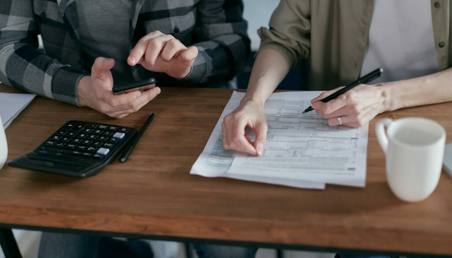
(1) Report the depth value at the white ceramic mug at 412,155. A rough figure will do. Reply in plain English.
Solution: The white ceramic mug at 412,155 appears at a camera distance of 86 centimetres.
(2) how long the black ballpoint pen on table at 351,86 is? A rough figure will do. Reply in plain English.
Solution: In real life, the black ballpoint pen on table at 351,86 is about 13 centimetres long.
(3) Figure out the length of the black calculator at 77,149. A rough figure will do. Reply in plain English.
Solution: The maximum extent of the black calculator at 77,149 is roughly 20 centimetres.
